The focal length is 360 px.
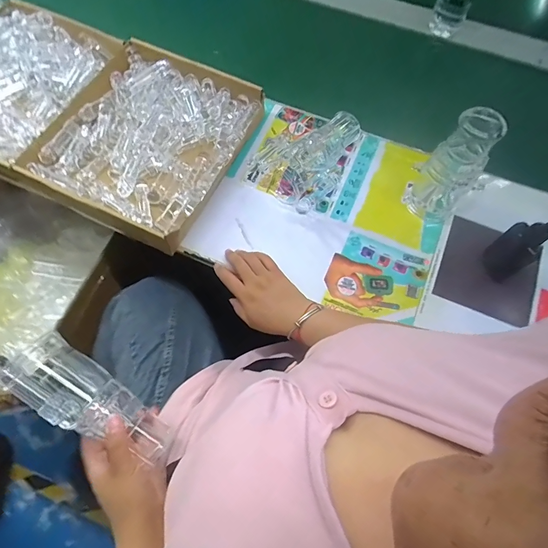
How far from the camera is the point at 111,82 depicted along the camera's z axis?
0.637m

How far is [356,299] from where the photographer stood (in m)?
0.538

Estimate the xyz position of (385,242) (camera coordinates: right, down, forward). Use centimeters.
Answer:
(17.6, -5.0, 57.9)

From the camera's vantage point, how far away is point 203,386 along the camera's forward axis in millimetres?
516

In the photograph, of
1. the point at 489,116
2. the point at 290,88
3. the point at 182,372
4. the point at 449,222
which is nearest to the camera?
the point at 489,116

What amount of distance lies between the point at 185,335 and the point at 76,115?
0.408m

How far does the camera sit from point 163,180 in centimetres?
59.1

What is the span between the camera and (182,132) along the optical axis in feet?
2.005

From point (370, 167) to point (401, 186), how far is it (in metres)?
0.062

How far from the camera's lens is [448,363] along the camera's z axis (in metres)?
0.278

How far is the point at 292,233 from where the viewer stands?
1.885ft

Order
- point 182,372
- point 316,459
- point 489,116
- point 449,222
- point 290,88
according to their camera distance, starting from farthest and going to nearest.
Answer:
point 290,88 > point 449,222 > point 182,372 > point 489,116 > point 316,459

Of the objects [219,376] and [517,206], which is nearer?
[219,376]

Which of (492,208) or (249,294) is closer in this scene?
(249,294)

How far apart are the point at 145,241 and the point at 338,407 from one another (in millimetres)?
399

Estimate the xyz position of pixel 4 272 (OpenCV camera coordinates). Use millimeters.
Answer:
(-607, -4, 821)

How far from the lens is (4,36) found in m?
0.645

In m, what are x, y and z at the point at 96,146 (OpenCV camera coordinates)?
(-0.293, -0.211, 0.604)

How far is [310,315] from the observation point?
0.502 meters

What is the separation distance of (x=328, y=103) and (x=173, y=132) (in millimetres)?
633

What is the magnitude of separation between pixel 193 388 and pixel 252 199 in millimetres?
301

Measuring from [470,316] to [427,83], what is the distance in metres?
0.666

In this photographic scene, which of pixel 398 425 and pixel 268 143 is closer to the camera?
pixel 398 425
